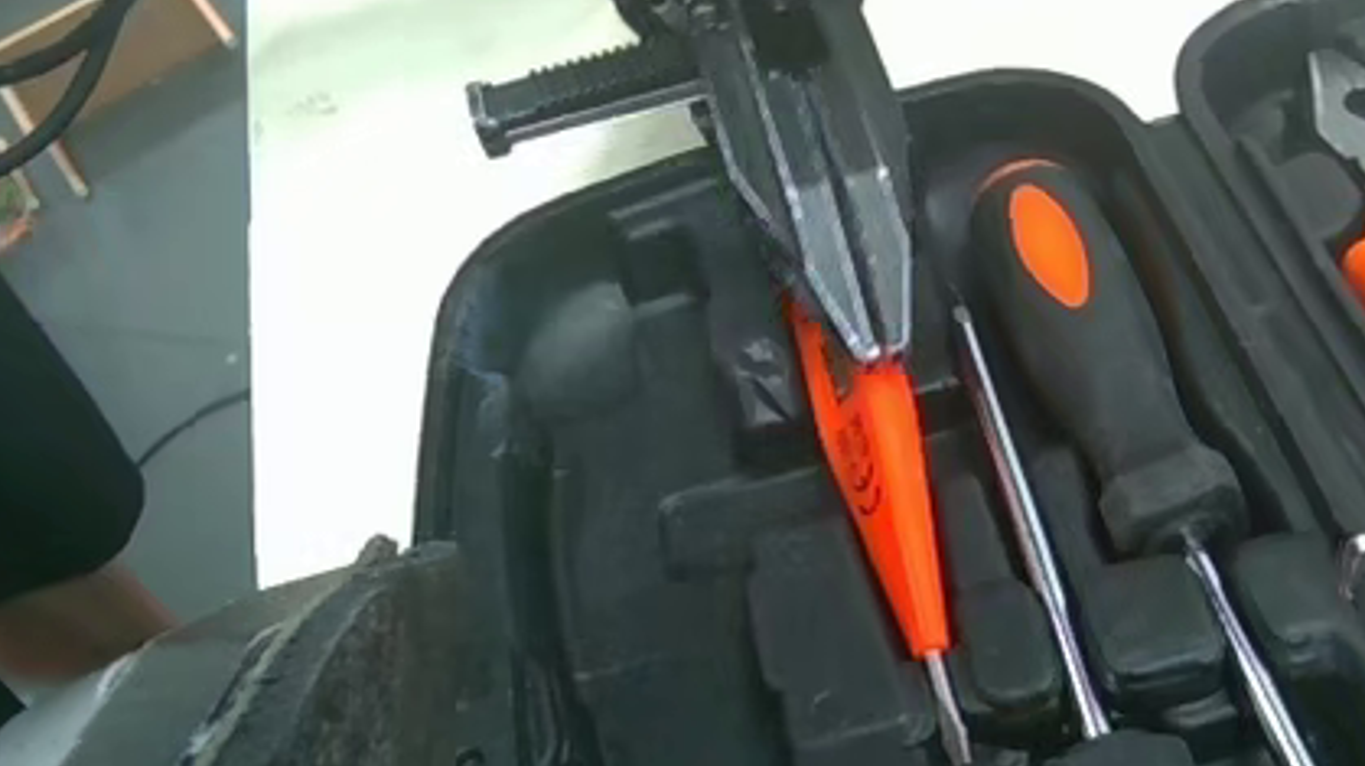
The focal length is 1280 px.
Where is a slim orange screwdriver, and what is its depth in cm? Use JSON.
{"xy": [868, 422], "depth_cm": 21.8}
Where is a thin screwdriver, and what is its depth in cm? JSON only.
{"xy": [1063, 285], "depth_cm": 22.8}
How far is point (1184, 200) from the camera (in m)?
0.232
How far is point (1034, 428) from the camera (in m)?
0.226
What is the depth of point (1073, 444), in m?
0.219
